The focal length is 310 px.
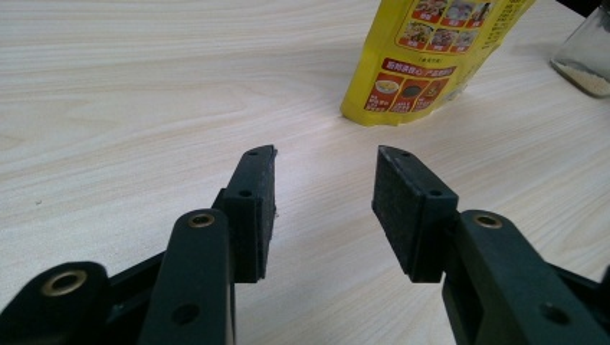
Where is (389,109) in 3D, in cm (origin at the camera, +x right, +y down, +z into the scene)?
(5.6, -4.2, 20.7)

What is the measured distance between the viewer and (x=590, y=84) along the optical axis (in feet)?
1.114

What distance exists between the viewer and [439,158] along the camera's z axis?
21.4 cm

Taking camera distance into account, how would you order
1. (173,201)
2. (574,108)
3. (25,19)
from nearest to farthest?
(173,201) → (25,19) → (574,108)

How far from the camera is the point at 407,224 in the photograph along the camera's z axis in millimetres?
86

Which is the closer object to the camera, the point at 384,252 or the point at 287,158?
the point at 384,252

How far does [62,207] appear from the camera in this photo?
5.38 inches

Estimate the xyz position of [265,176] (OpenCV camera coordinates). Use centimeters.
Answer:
(-1.1, 0.1, 9.0)

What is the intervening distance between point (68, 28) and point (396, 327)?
269mm

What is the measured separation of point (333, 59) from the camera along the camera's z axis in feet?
0.850

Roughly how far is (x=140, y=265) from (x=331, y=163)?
134 mm

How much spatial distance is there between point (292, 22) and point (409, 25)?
5.84 inches

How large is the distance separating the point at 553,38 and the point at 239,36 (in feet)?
1.416

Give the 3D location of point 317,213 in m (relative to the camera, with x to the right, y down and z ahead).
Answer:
(0.006, 0.021, 0.165)

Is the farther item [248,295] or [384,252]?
[384,252]

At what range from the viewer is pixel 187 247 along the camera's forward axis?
0.064 meters

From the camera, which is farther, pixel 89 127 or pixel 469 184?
pixel 469 184

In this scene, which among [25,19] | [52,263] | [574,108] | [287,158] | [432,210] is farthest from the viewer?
[574,108]

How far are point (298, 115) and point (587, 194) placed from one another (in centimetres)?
22.0

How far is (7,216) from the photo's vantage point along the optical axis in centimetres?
12.9

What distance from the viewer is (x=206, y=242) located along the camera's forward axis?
0.066 meters

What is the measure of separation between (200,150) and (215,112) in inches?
1.23

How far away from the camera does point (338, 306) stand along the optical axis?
0.452 feet
